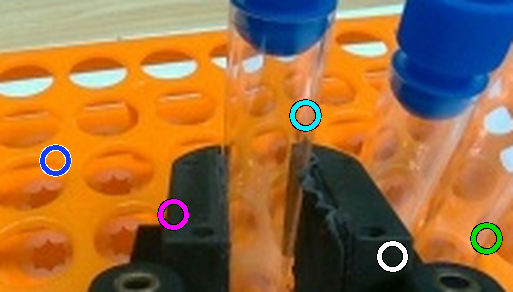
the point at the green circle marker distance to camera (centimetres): 12.7
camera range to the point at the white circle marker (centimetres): 7.5
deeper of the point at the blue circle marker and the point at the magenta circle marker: point at the blue circle marker
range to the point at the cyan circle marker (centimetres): 7.6
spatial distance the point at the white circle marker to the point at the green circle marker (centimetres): 6.2
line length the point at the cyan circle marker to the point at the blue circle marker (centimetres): 9.0
